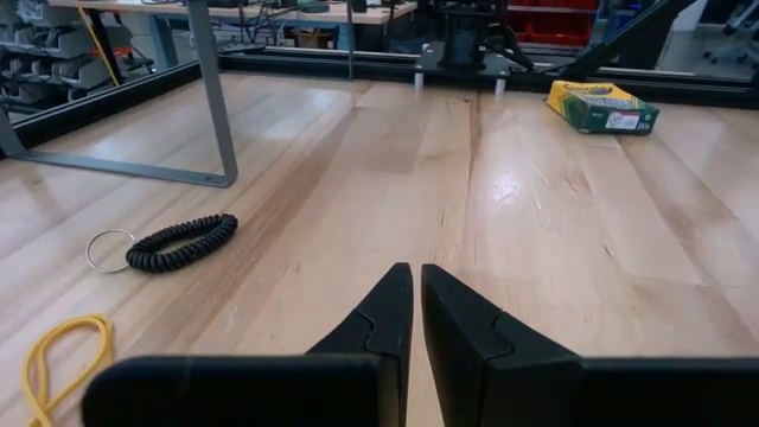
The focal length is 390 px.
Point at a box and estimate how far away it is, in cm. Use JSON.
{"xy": [599, 108], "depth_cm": 37.5}
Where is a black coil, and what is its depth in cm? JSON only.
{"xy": [215, 227], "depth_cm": 24.0}
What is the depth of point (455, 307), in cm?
7.7
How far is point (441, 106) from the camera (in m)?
0.45
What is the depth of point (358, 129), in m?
0.39
